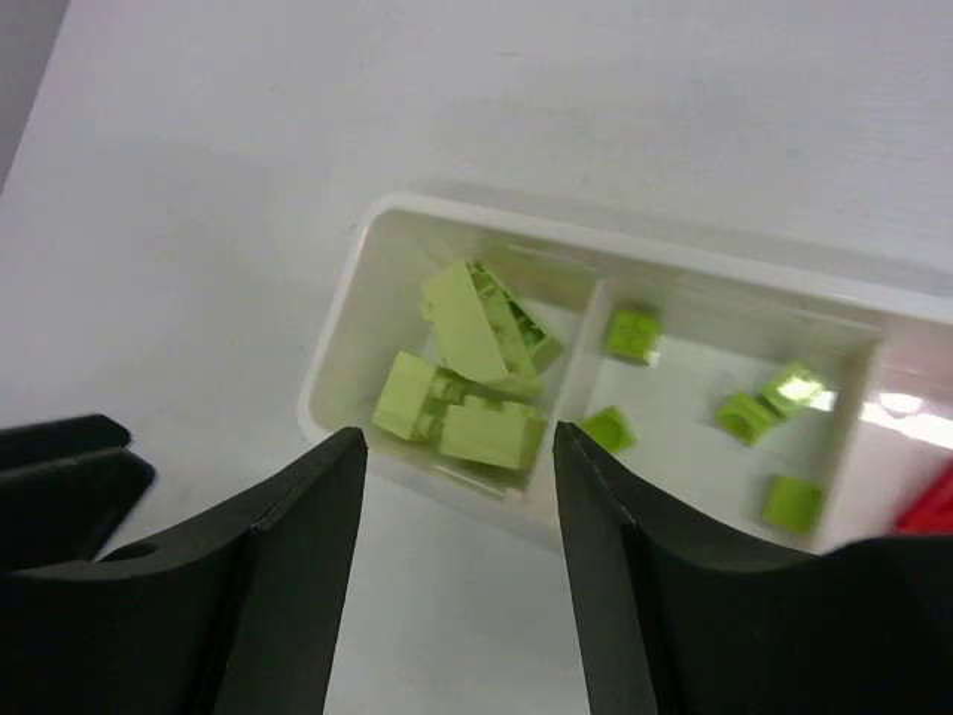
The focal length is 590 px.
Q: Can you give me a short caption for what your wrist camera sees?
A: A black gripper reaches toward a divided tray of toy bricks on a pale surface.
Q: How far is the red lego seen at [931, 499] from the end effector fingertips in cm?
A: About 15.0 cm
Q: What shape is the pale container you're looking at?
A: It looks like a long rectangle with rounded corners.
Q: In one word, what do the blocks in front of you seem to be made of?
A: Plastic
